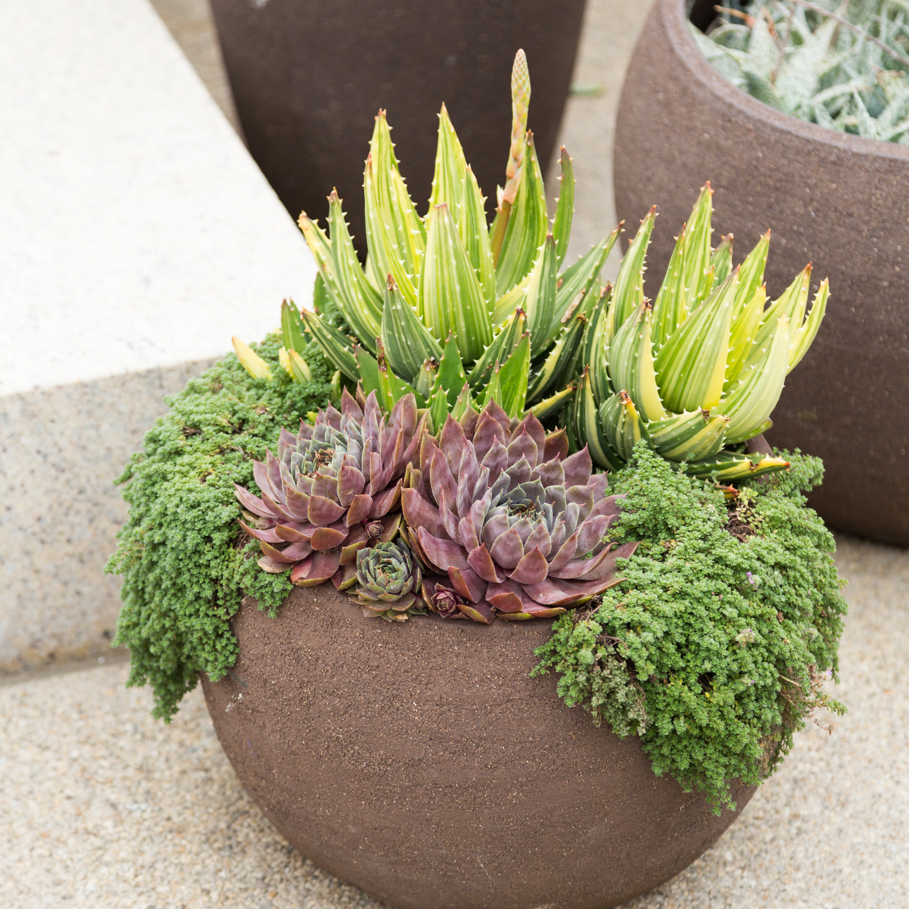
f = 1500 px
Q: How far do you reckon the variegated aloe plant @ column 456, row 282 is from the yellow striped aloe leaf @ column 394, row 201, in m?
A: 0.088 m
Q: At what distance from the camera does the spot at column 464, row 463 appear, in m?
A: 0.957 m
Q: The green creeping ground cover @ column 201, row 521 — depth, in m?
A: 0.997 m
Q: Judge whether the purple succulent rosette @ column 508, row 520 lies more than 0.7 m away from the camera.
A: yep
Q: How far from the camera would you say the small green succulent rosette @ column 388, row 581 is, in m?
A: 0.932 m
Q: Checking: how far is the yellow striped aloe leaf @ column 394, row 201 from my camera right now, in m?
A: 1.050 m
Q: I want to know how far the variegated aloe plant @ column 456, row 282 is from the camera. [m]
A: 1.004 m
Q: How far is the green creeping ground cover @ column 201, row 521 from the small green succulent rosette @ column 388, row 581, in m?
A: 0.147 m
